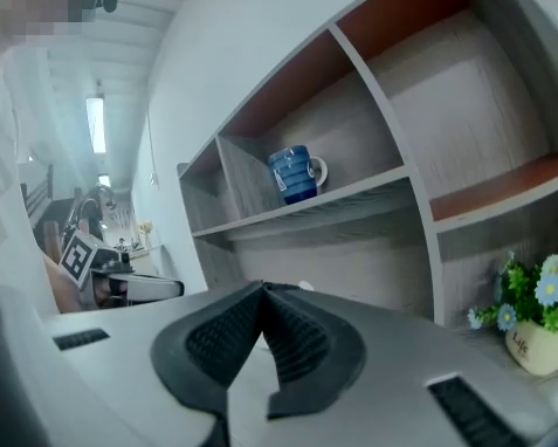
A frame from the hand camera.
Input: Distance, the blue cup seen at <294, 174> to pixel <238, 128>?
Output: About 192 mm.
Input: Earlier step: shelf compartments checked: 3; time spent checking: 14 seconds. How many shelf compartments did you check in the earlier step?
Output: 3 compartments
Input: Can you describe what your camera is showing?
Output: My gripper is in front of a grey shelf unit holding a blue mug, with a small pot of flowers at the right and a room with ceiling lights at the left.
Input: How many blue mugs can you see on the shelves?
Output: There is one blue mug on the shelves.
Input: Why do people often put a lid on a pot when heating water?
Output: A lid keeps the heat in, so the water boils sooner.
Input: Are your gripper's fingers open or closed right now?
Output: Closed, or nearly so
